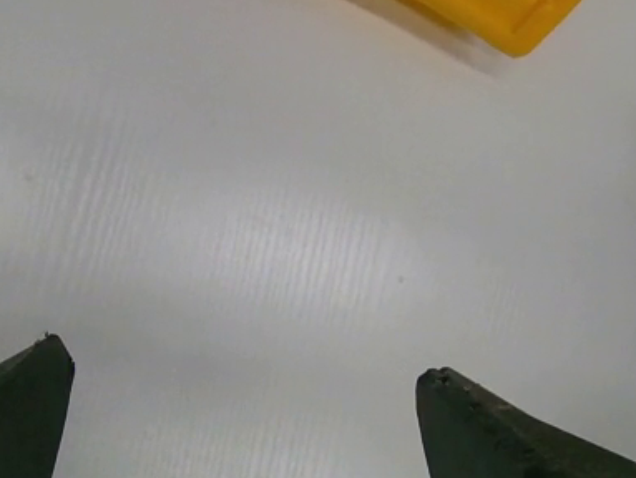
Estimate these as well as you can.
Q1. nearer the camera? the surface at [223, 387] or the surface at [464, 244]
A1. The surface at [223, 387]

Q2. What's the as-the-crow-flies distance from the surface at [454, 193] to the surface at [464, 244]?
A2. Approx. 2.7 centimetres

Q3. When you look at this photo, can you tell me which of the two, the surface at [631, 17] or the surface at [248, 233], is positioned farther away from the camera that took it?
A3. The surface at [631, 17]

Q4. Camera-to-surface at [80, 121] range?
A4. Approx. 25.5 centimetres

